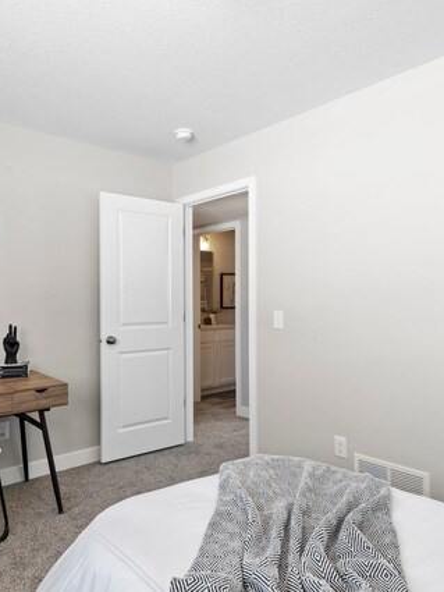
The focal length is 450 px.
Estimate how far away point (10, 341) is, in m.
2.951
